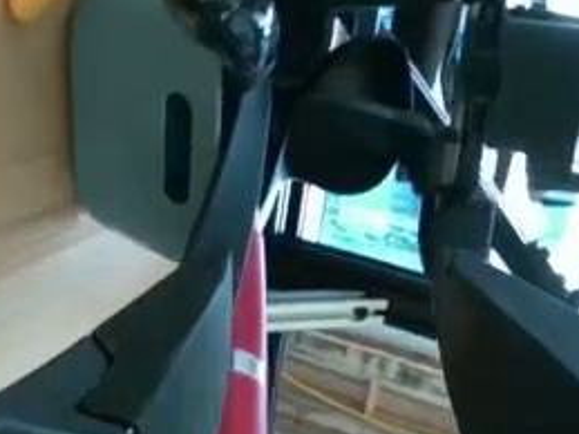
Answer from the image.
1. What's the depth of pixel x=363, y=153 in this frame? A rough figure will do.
38 centimeters
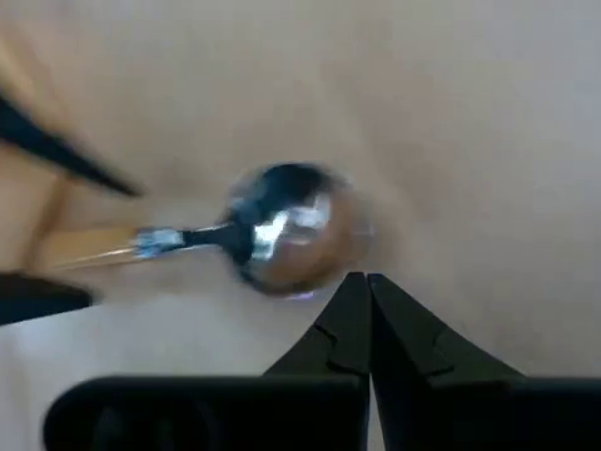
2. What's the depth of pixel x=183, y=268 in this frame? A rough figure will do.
16 centimeters
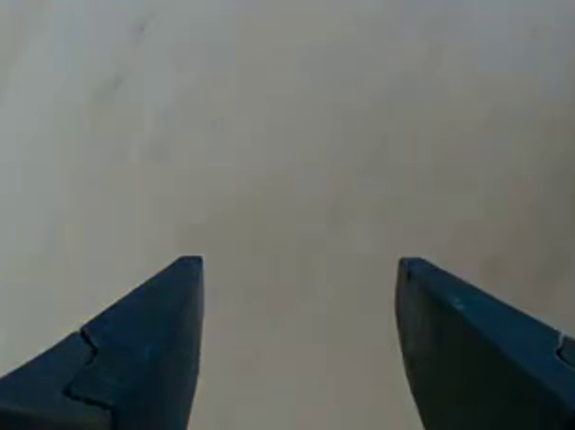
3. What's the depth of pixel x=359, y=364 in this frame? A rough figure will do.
15 centimeters
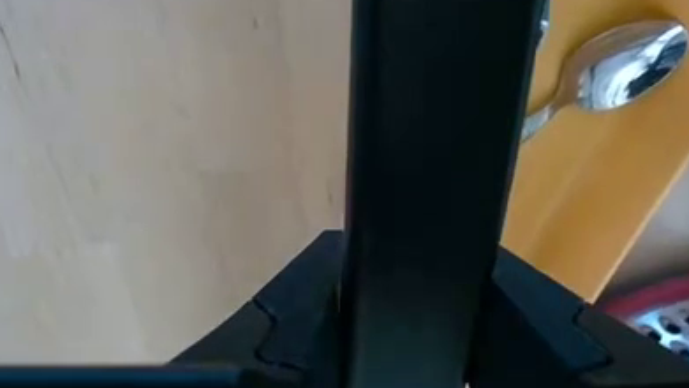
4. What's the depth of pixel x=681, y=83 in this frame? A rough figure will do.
28 centimeters
